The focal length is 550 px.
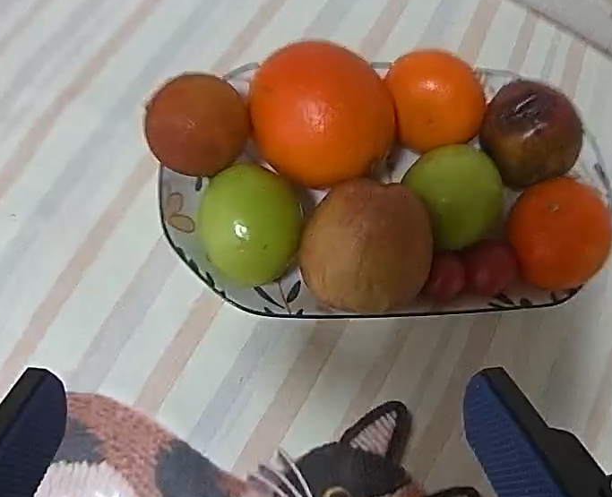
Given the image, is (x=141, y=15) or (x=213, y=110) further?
(x=141, y=15)

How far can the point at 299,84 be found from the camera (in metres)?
0.263

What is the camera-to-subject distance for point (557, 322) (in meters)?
0.316

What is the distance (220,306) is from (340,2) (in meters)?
0.242

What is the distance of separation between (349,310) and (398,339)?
0.057 metres

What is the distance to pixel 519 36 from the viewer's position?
388mm

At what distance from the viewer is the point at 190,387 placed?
0.289m

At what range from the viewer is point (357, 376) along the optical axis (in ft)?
0.977

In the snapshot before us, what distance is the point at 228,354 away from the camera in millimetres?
296

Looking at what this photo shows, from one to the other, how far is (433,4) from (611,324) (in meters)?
0.268

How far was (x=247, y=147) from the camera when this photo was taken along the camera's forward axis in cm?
28.4

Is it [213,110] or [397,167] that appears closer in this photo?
[213,110]

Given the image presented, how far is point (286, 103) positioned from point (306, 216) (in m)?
0.058

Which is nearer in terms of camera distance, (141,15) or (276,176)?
(276,176)

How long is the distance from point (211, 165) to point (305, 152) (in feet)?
0.157

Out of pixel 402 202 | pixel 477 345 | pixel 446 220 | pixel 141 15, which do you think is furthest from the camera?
pixel 141 15

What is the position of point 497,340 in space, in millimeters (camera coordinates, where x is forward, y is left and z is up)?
(310, -114, -55)

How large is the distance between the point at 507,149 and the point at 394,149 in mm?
66

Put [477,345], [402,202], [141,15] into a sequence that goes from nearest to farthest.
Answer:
[402,202]
[477,345]
[141,15]

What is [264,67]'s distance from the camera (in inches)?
10.90

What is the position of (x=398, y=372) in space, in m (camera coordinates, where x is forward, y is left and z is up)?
(0.300, -0.052, -0.070)

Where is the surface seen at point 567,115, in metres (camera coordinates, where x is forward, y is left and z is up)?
(0.284, -0.151, 0.074)

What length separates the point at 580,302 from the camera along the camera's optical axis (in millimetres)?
322
